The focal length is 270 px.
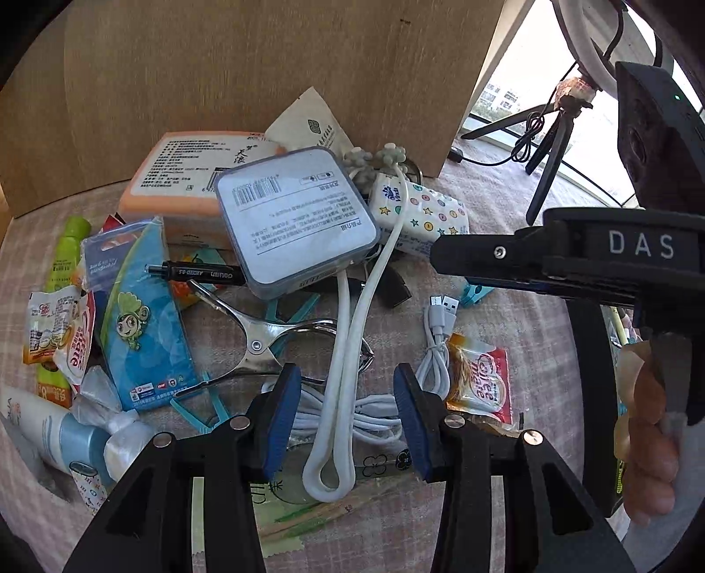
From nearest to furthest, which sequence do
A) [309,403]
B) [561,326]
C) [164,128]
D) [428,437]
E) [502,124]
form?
[428,437], [309,403], [164,128], [561,326], [502,124]

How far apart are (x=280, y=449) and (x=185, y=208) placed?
13.7 cm

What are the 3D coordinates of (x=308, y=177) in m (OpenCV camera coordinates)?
(-0.020, -0.063, 0.128)

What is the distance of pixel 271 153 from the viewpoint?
0.16 m

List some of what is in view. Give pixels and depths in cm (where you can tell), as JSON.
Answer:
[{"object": "coiled white cable", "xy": [384, 417]}, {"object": "orange pack", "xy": [185, 176], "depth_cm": 13.6}, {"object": "grey tin box", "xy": [296, 219], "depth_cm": 12.1}, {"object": "white looped band", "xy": [348, 353]}, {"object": "steel clamp", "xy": [282, 340]}, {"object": "dotted tissue pack", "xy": [425, 218], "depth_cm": 16.9}]

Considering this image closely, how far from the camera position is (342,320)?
0.441ft

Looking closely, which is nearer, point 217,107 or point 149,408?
point 149,408

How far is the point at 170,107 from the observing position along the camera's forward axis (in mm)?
141

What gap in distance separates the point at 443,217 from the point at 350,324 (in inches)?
3.99

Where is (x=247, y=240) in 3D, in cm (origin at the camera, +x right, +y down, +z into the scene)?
(-4.5, -2.6, 11.3)

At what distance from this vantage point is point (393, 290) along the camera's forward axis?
0.582ft

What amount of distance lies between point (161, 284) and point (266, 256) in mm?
72

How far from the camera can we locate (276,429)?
0.08 meters

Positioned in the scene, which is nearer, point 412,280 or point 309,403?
point 309,403

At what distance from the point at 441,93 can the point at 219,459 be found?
282 mm

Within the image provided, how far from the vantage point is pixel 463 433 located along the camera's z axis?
6.8 centimetres

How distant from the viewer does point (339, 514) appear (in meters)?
0.12

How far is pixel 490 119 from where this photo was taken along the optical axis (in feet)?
1.12
